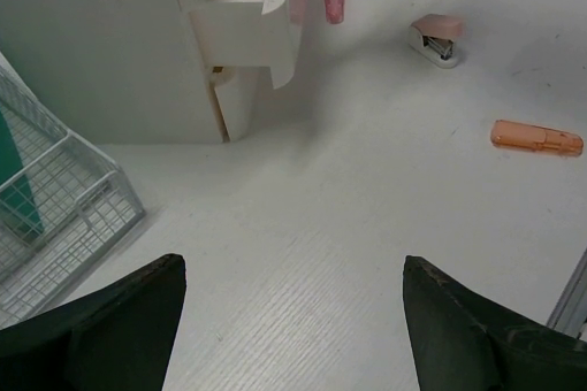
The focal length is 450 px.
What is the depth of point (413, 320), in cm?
13.3
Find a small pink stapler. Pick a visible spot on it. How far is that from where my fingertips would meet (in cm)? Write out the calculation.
Where the fingertips would meet: at (291, 265), depth ≈ 14.9 cm
Small pink stapler: at (433, 35), depth ≈ 49.3 cm
Forward = object depth − fingertip depth = 49.3 − 14.9 = 34.4 cm
Right of the fingertips ≈ 14.3 cm
Down from the fingertips ≈ -21.4 cm
Total distance = √(forward² + right² + down²) = √(34.4² + 14.3² + (-21.4)²) = 43.0 cm
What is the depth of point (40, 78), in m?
0.396
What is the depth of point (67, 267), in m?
0.406
